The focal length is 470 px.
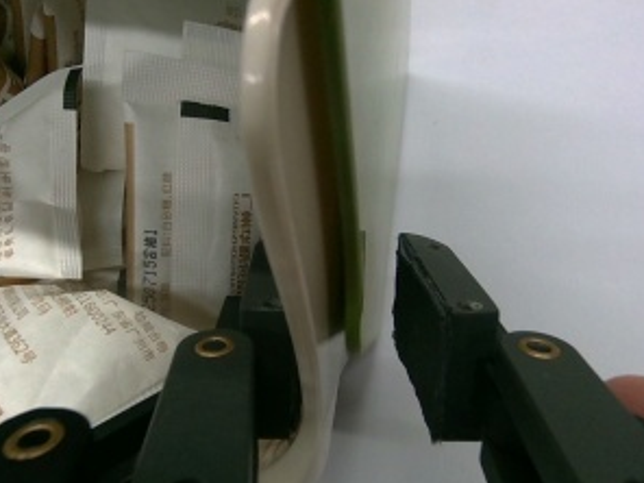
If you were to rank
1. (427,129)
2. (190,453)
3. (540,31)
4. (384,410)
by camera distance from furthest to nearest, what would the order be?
(540,31), (427,129), (384,410), (190,453)

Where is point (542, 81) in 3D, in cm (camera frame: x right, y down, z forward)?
(8.7, -6.3, 18.9)

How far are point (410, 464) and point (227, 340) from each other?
77mm

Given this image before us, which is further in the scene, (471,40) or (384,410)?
(471,40)

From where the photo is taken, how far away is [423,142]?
0.18 metres

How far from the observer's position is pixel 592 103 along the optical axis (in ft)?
0.59

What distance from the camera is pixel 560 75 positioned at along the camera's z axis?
0.19 m

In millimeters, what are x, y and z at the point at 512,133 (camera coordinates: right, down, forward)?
(70, -40, 176)

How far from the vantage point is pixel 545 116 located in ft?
0.59

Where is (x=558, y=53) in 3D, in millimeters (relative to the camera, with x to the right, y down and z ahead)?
(97, -77, 196)

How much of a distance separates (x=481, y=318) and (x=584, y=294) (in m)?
0.09

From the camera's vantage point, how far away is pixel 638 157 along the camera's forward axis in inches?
6.43

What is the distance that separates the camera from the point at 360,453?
0.12 metres

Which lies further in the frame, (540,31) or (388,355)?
(540,31)

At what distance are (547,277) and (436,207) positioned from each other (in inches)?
1.62

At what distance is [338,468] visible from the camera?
0.403ft

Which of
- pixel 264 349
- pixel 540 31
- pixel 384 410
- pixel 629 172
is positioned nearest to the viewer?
pixel 264 349

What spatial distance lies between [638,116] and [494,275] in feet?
0.28

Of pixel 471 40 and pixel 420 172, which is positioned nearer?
pixel 420 172

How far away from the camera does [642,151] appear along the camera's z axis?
165 mm

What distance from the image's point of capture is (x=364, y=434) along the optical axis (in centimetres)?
12.7

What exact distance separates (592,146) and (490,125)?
35 mm
